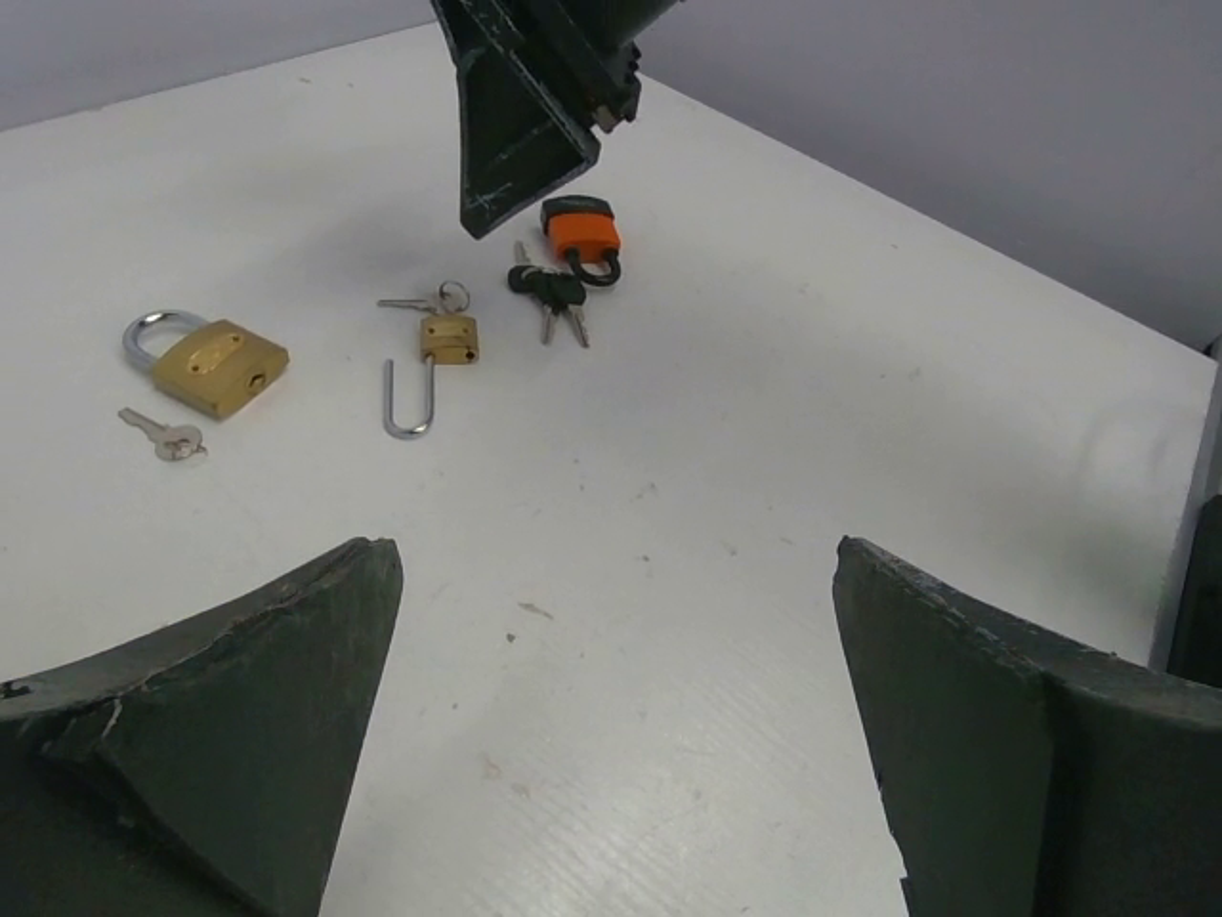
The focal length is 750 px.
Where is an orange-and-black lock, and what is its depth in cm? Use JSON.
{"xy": [579, 224], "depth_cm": 47.0}
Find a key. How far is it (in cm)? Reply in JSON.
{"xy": [176, 444], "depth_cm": 33.5}
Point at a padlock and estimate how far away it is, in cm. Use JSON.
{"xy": [222, 363], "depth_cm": 35.1}
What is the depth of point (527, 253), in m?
0.476
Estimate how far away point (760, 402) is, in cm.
42.2
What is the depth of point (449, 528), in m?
0.333
